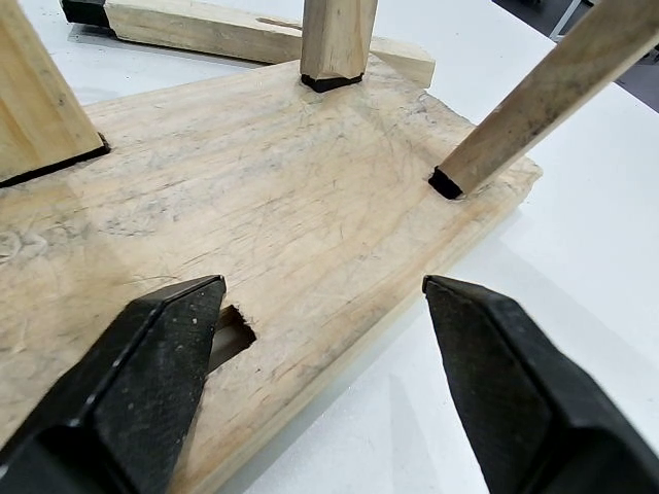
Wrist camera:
> Distance, the board at pixel column 310, row 185 to the point at column 568, row 47?
A. 0.211 meters
B. 0.102 meters
B. 0.102 meters
> I wonder if the board at pixel column 310, row 185 is further away from the camera than the point at column 271, row 19.
A. No
B. Yes
A. No
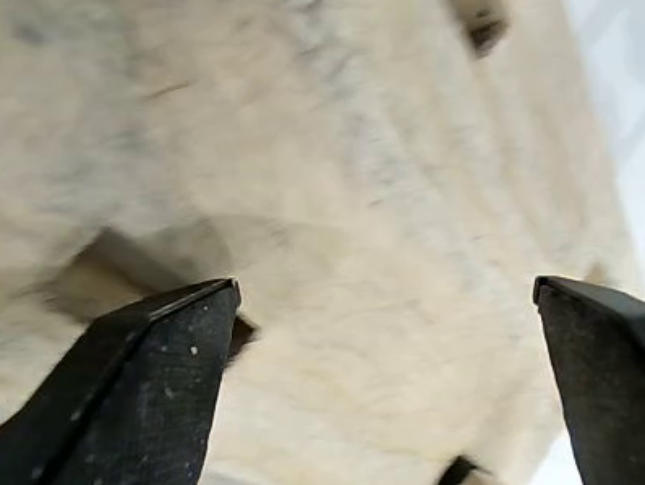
> Distance, the point at column 138, row 399 to the board at pixel column 282, row 117?
A. 0.061 meters
B. 0.043 meters
A. 0.061 meters
> I wonder if the point at column 373, row 343 is further away from the camera than the board at pixel column 282, row 117.
A. Yes
B. No
A. Yes
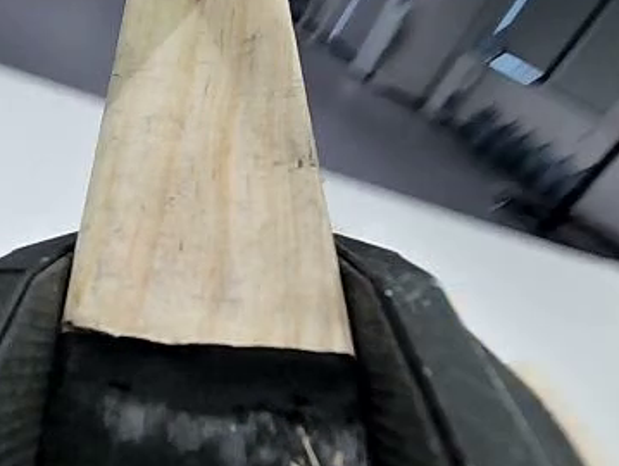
> Distance, the held leg at pixel column 207, row 163 to the point at column 40, row 335?
A. 0.040 meters
B. 0.085 meters
C. 0.182 meters
A. 0.040 meters
> I wonder if the held leg at pixel column 207, row 163 is further away from the camera than the point at column 19, row 340.
A. No
B. Yes
B. Yes
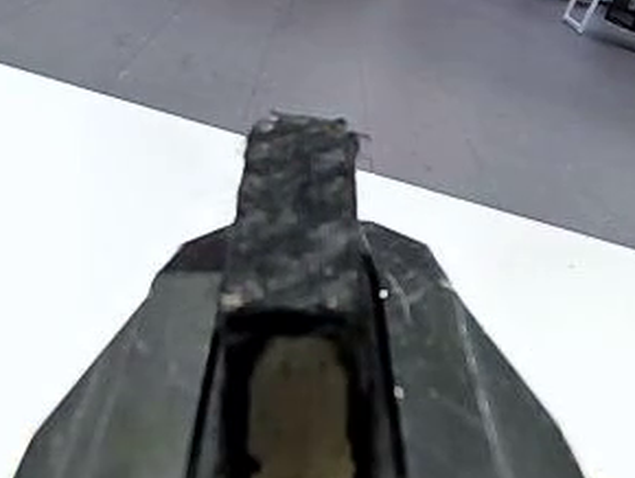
> Distance, the point at column 9, row 413 to the point at column 106, row 380?
A. 0.061 meters
B. 0.131 meters
C. 0.192 meters
D. 0.090 meters
C. 0.192 meters
> I wonder if the point at column 90, row 154 is further away from the camera than the point at column 314, row 433.
A. No
B. Yes
B. Yes
